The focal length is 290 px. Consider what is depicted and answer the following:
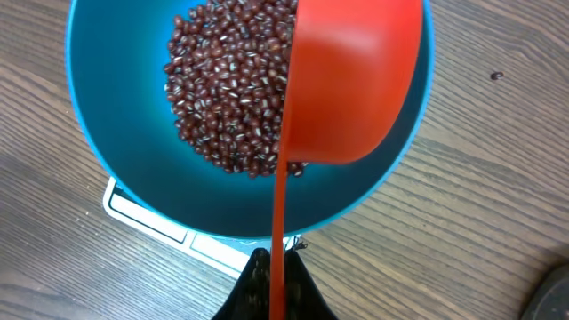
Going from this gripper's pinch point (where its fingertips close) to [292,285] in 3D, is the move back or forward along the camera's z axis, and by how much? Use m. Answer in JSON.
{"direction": "back", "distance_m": 0.027}

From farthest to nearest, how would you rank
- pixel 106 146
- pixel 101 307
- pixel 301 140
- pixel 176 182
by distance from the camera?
pixel 101 307, pixel 176 182, pixel 106 146, pixel 301 140

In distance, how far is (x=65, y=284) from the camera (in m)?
0.253

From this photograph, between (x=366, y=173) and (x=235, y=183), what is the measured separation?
82mm

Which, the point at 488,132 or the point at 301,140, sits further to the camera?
the point at 488,132

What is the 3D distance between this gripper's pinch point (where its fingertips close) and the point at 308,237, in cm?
15.0

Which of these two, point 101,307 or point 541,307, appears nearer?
point 541,307

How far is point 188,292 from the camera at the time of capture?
0.815 ft

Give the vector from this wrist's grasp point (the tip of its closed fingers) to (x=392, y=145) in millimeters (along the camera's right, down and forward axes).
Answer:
(52, -41, 40)

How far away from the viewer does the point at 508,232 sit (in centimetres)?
23.3

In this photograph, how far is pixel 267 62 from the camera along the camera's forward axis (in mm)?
167

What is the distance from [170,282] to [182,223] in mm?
145

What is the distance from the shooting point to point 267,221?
0.479 ft

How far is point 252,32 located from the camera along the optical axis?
17.2 cm

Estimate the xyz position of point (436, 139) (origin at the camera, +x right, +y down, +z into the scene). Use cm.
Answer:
(12.2, -1.6, 22.8)

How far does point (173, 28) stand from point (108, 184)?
5.15 inches

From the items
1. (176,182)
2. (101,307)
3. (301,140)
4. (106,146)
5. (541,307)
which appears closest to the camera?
(301,140)

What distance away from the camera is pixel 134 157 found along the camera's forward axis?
0.495ft

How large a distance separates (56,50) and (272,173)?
20.9 centimetres

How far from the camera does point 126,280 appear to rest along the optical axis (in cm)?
25.0

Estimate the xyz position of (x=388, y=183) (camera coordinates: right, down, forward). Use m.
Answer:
(0.086, 0.020, 0.233)

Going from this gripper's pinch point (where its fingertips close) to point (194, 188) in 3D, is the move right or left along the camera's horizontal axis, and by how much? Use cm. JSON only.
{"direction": "left", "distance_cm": 5.0}

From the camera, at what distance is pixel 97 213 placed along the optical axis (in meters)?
0.245

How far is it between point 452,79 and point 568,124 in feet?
0.318

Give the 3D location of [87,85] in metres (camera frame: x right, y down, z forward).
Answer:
(-0.095, -0.035, 0.139)

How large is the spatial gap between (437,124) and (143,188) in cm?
21.4

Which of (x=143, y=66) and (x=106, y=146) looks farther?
(x=143, y=66)
